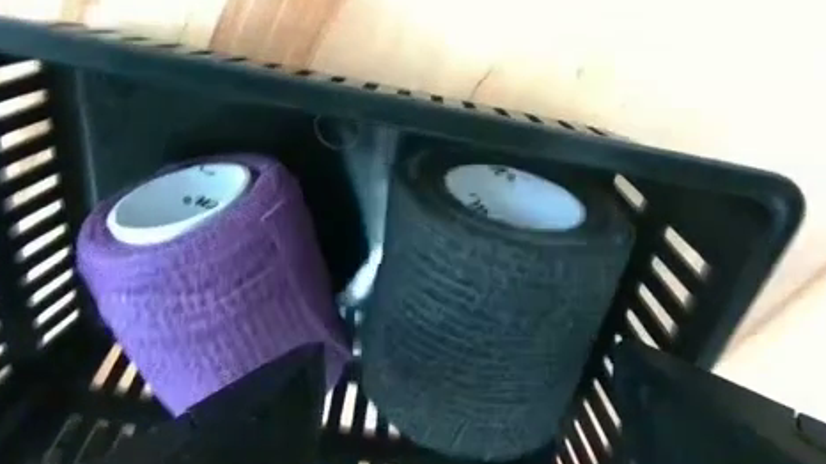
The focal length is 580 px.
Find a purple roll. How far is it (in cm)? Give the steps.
Location: (213, 300)
Edge pixels: (101, 318), (320, 256)
Size in pixels = √((320 - 101)² + (318 - 256)²) = 228 px
Actual size ≈ 4.5 cm
Distance = focal length × actual size / size in pixels = 580 × 4.5 / 228 = 11.4 cm
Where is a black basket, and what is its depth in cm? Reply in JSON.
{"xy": [0, 392], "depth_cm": 13.9}
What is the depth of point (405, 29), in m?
0.13
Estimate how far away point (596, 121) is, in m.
0.14
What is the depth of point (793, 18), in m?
0.12
